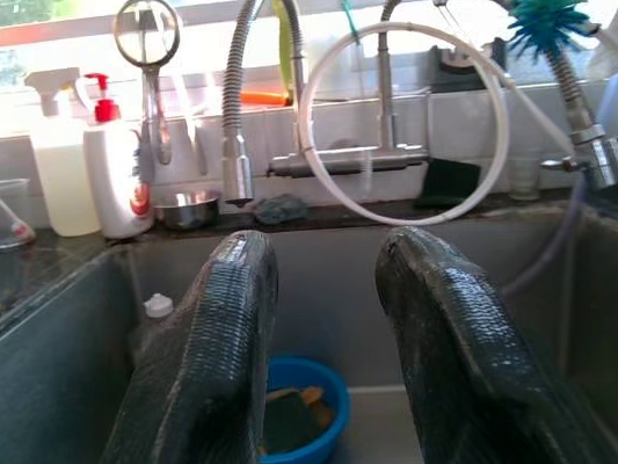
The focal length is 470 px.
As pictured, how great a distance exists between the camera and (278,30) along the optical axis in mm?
527

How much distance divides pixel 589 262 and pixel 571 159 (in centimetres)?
16.9

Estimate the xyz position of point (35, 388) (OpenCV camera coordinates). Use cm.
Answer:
(-22.2, 12.6, 36.8)

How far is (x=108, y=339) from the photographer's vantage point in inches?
18.98

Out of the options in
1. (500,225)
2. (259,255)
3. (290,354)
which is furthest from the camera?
(290,354)

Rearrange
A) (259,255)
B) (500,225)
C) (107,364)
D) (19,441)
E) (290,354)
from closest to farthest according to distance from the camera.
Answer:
(259,255) → (19,441) → (107,364) → (500,225) → (290,354)

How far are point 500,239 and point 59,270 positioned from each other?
0.47 metres

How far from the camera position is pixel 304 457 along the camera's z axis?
0.45m

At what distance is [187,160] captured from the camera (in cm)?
57.6

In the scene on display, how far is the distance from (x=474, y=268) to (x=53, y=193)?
582 mm

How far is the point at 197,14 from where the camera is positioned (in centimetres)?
54.3

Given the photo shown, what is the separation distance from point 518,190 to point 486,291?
0.53 metres

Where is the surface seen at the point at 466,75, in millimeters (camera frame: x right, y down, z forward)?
(194, -193, 567)

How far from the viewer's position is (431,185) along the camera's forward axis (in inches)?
22.52

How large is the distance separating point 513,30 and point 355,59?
226mm

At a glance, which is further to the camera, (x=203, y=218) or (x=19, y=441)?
(x=203, y=218)

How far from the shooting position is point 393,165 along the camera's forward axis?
1.728 ft

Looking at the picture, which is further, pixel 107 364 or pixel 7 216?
pixel 7 216

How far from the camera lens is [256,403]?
0.07 m

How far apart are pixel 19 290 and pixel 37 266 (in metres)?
0.06

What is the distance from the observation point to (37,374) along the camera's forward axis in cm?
37.3

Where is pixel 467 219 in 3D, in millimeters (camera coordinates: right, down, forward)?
(178, -14, 523)

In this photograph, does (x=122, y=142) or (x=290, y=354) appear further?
(x=290, y=354)
